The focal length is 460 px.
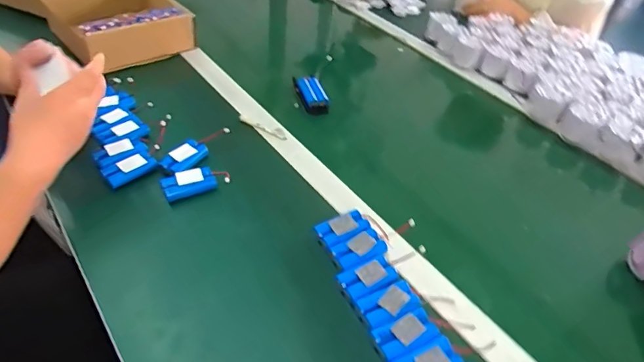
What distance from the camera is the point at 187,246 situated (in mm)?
552

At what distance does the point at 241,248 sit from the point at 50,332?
13.57 inches

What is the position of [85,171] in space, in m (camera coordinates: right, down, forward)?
(-0.323, -0.013, 0.621)

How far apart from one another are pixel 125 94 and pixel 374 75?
3.386ft

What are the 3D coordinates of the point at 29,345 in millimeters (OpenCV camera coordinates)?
(-420, 236, 655)

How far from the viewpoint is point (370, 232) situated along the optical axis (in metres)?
0.56

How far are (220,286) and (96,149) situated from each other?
0.29 m

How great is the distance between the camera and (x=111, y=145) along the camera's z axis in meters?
0.65

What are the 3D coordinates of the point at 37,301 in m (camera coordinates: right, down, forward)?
(-0.399, 0.170, 0.638)

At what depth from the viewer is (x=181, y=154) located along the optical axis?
2.160 feet

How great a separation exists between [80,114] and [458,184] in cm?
123.3

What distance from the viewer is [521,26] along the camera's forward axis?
40.37 inches

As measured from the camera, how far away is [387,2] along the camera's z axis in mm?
1152

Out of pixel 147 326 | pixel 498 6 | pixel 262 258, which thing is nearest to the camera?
pixel 147 326

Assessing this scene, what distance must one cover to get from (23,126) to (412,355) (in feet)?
1.54

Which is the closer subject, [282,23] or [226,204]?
[226,204]

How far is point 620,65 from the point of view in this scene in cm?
91.8

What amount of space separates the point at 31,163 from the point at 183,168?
190mm

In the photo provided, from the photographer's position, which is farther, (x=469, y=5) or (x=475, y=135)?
(x=475, y=135)

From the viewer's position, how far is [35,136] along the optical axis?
0.49 metres

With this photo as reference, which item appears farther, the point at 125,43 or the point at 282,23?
the point at 282,23

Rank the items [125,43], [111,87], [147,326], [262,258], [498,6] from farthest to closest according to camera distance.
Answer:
[498,6] → [125,43] → [111,87] → [262,258] → [147,326]

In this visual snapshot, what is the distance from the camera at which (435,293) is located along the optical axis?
51.0 cm
